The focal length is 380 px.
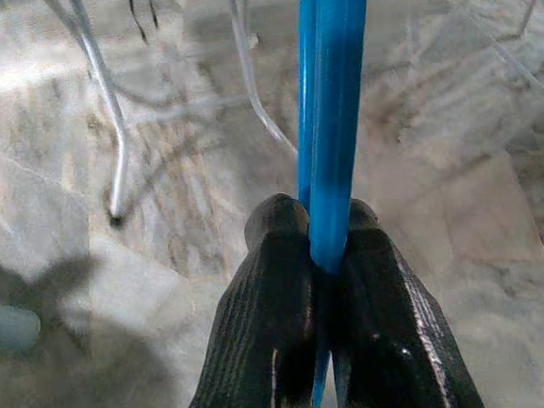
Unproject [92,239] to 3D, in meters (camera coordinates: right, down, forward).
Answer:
(-0.435, 0.086, 0.932)

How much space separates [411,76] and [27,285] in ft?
3.934

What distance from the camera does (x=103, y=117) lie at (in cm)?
113.5

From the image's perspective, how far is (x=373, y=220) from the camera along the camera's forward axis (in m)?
0.075

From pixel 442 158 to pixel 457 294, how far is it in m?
0.368

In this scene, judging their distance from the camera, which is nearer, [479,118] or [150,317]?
[150,317]

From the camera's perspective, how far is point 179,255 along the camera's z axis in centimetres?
90.3

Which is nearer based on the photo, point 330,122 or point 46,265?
point 330,122

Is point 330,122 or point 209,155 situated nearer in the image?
point 330,122

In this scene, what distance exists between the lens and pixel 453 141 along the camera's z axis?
1.050 meters

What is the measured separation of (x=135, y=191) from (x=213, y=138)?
0.840ft

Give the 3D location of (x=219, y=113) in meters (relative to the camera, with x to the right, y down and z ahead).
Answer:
(-0.157, -0.268, 1.126)

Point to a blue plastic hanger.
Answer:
[329,114]

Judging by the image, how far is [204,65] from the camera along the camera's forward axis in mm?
1231

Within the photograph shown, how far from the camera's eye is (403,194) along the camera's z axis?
96.7cm

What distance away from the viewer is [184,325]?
828 millimetres

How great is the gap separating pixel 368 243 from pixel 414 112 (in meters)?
1.149

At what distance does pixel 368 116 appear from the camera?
1103 mm
